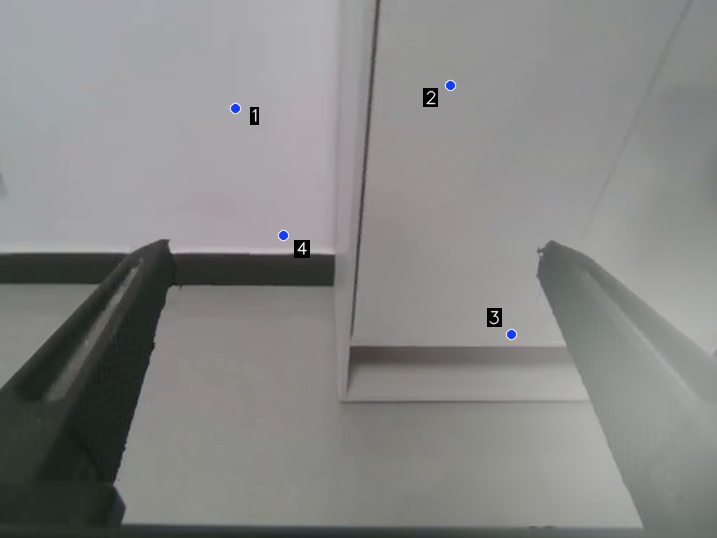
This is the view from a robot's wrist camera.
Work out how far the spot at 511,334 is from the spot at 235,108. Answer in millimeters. About 521 mm.
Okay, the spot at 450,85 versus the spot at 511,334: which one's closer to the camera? The spot at 450,85.
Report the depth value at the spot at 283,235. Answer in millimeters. About 877 mm.
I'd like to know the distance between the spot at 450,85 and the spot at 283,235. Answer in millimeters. About 493 mm.
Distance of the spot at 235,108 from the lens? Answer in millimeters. About 727 mm.
